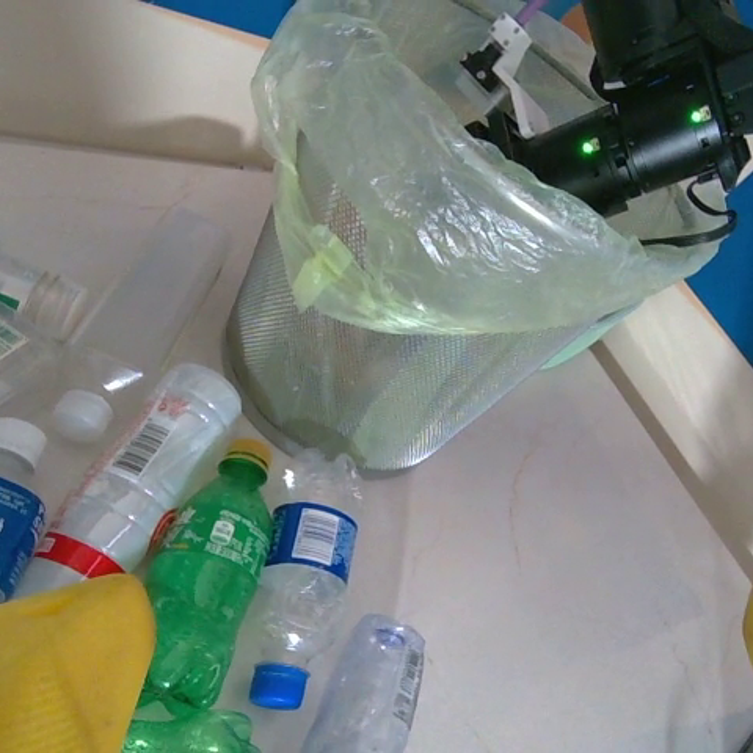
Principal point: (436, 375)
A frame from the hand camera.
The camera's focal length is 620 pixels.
**Question:** State the position of the green bottle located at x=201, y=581 relative to the fingertips of the gripper as x, y, z values in centimeters, with the camera axes being x right, y down, z forward.
**Answer:** (-12.8, 7.5, 23.6)

